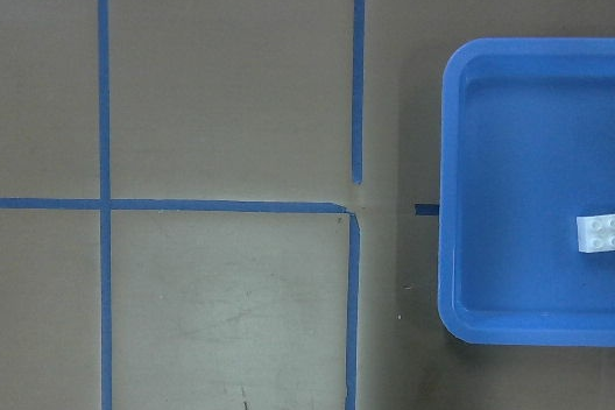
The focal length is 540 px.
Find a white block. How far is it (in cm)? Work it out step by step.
Pixel: (600, 231)
Edges: (598, 216), (601, 251)
Apparent size = √((601 - 598)² + (251 - 216)²) = 35 px
Real size ≈ 3.1 cm
Distance = focal length × real size / apparent size = 540 × 3.1 / 35 = 47.8 cm
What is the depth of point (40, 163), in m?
0.522
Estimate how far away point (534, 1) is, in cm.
48.8
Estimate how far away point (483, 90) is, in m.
0.495
